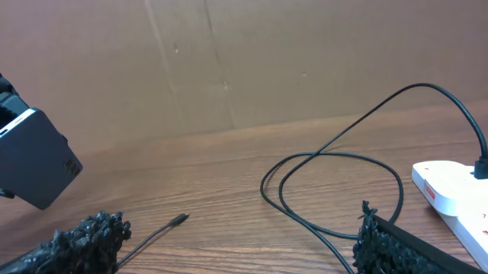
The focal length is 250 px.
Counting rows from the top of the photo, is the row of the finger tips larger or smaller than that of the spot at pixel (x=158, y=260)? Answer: The row number is smaller for the finger tips.
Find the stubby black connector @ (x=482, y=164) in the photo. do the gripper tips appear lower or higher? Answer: In the photo, the gripper tips appear lower than the stubby black connector @ (x=482, y=164).
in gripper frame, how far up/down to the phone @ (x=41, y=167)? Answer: It's 0.082 m down in the gripper's frame.
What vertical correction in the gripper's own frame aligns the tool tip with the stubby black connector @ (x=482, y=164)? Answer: It's 0.067 m down in the gripper's frame.
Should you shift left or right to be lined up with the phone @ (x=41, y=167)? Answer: From what I can see, left.
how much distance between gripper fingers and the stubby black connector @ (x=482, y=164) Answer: Roughly 0.312 m.
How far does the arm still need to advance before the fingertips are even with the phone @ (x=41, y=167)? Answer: The phone @ (x=41, y=167) is 0.174 m ahead.
